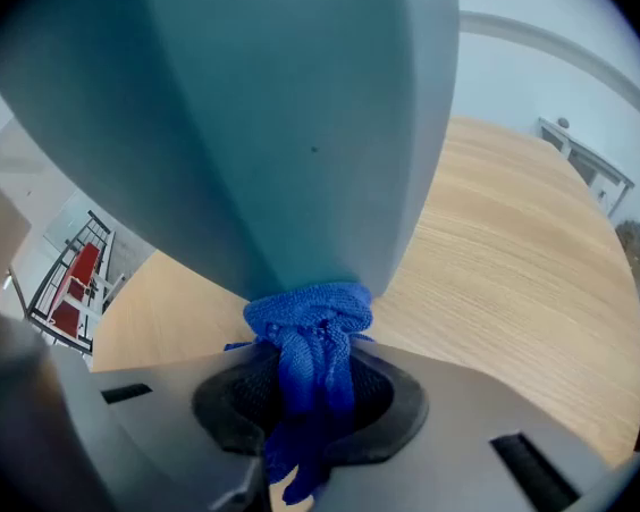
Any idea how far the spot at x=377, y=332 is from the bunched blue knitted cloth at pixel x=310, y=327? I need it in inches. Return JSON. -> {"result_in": 2.7}
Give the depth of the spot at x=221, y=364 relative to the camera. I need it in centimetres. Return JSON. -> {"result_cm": 6.3}
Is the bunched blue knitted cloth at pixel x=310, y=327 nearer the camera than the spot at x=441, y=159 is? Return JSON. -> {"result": true}
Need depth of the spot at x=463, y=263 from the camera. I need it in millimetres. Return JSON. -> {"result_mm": 137}
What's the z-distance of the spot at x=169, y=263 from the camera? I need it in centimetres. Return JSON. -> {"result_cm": 24.9}
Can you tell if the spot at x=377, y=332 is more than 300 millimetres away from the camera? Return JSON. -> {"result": false}
